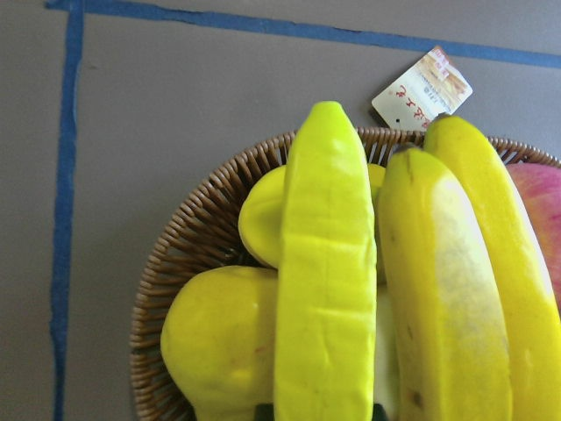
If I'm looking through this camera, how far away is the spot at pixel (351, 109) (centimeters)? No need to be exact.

Looks like 27 cm.

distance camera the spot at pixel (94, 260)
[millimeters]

Depth: 236 mm.

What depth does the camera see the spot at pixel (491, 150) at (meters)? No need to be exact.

0.20 m from the camera.

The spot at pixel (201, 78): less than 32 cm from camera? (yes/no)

yes

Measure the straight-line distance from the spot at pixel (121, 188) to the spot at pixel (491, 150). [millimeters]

About 203 mm.

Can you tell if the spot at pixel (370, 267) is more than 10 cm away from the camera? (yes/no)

yes

